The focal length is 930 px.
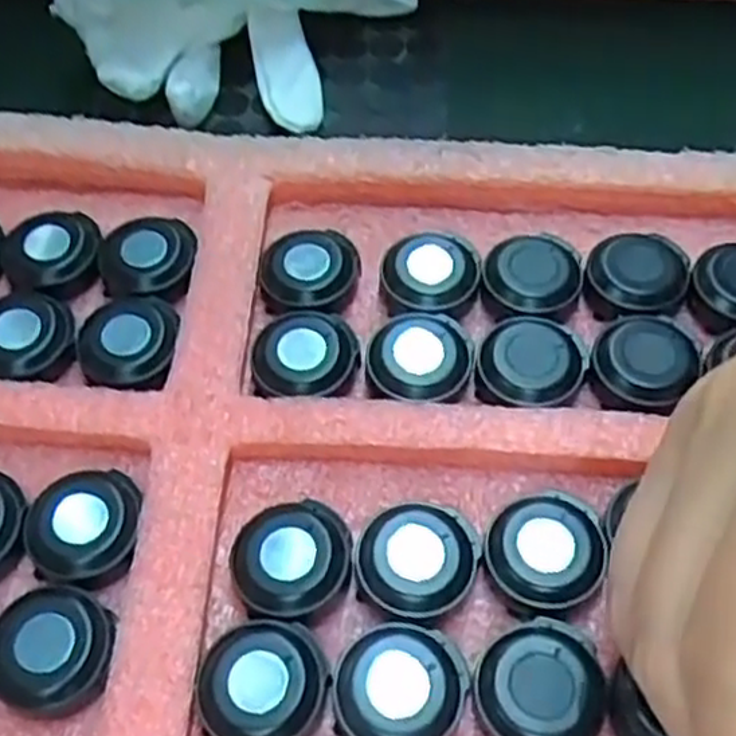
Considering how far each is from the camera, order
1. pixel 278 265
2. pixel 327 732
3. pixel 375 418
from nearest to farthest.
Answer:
pixel 327 732, pixel 375 418, pixel 278 265

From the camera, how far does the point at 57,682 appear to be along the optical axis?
0.715ft

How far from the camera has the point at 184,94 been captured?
0.33 m

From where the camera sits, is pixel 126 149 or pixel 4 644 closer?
pixel 4 644

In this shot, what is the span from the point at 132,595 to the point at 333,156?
15.3 cm

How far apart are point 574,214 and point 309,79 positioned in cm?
11.8

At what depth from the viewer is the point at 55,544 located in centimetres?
23.3

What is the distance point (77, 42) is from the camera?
354 millimetres

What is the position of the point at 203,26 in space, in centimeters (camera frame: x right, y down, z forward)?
(-6.3, -13.1, 35.2)

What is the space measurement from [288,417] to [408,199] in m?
0.09

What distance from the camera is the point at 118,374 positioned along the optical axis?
0.26m

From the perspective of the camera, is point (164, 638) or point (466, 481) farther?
point (466, 481)

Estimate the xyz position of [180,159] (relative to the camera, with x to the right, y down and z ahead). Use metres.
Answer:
(-0.062, -0.069, 0.303)

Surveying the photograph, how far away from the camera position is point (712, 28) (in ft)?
1.25

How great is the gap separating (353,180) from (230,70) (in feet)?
0.31

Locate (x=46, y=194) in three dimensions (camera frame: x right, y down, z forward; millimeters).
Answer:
(-109, -59, 311)

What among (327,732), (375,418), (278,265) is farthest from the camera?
(278,265)

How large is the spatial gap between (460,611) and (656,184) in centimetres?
15.1

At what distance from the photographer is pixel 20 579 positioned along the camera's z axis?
240mm

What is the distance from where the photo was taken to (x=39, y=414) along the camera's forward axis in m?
0.25

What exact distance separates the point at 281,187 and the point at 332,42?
99 mm

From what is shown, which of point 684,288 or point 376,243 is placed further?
point 376,243

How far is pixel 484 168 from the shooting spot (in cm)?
29.9
